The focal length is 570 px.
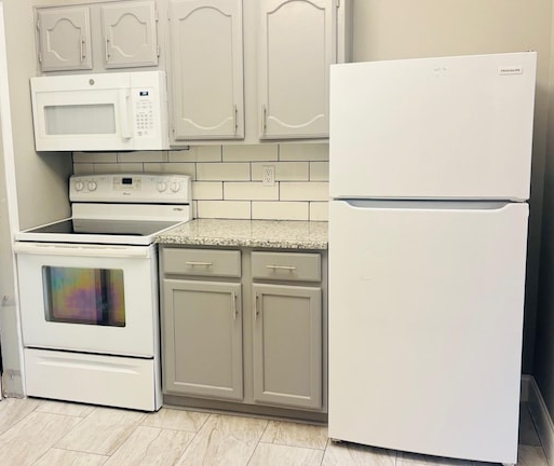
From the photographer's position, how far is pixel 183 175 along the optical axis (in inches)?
125

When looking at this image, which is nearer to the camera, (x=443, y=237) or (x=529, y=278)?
(x=443, y=237)

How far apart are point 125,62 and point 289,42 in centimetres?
86

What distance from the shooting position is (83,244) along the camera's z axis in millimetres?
2756

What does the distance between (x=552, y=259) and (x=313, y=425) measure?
1.30m

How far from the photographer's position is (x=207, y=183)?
10.5ft

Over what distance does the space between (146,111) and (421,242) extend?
1502 millimetres

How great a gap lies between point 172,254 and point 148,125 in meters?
0.68

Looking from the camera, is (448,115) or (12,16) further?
(12,16)

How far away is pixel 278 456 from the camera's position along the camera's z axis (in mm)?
2428

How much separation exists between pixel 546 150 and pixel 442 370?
3.92ft

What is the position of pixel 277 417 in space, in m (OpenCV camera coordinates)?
(0.00, 0.88, 2.74)

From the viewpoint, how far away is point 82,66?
115 inches

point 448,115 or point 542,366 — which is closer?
point 448,115

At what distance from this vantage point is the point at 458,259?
221 cm

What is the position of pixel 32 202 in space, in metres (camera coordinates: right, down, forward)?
(-1.30, -0.16, 2.99)

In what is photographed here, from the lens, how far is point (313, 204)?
121 inches

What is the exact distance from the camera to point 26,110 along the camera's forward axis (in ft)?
9.58

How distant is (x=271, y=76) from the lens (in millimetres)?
2713

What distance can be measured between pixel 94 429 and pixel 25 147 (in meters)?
1.47

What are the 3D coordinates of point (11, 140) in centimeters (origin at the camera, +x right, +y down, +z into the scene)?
(-133, -46, 279)
